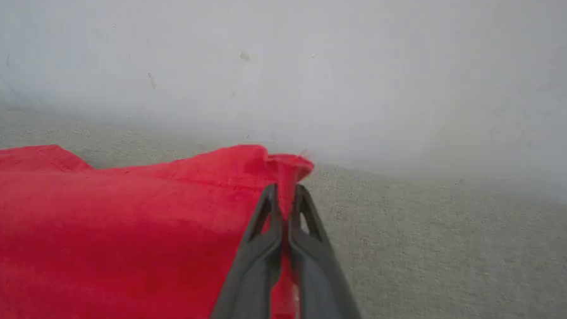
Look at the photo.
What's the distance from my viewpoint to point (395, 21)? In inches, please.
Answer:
Somewhere near 10.7 in.
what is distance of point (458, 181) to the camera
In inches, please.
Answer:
14.8 in.
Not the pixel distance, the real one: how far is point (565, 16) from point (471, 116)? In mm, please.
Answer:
I'd say 110 mm.
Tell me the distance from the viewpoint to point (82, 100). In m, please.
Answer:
The depth is 0.437 m.
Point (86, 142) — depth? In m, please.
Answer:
0.324 m, roughly.
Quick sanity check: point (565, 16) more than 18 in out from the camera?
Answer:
no
